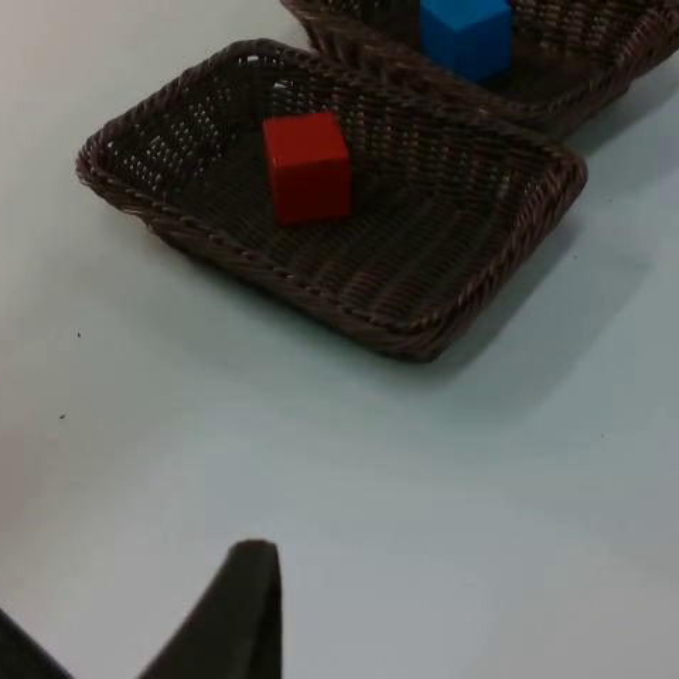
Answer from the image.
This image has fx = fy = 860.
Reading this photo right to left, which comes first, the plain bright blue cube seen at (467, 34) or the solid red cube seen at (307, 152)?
the plain bright blue cube

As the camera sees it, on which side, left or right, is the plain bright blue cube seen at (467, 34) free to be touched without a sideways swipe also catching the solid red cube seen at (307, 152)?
right

